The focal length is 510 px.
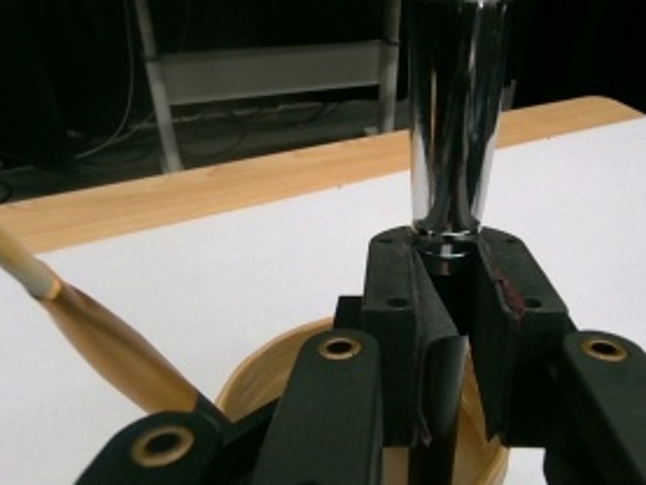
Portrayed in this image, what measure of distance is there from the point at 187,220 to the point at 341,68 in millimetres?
1503

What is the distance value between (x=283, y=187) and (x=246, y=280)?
0.415 ft

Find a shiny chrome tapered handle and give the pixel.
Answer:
(458, 117)

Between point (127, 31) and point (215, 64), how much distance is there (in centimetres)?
26.1

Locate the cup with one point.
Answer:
(481,467)

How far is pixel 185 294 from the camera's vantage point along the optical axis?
0.274 m

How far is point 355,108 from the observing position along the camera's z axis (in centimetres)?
218.8

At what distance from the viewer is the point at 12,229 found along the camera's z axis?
0.348 meters

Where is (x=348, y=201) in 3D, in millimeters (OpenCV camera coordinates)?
(18, -28, 345)

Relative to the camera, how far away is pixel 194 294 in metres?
0.274

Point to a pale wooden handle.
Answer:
(82,318)

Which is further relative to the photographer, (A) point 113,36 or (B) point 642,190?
(A) point 113,36

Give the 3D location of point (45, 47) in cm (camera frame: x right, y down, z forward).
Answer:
(-72.1, -51.3, 144.3)

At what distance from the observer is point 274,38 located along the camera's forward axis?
5.242 feet

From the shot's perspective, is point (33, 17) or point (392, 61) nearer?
point (33, 17)

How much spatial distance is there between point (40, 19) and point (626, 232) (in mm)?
1538

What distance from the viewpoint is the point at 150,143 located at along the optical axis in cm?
191.4

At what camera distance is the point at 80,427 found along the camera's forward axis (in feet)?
0.703

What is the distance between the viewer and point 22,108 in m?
1.444
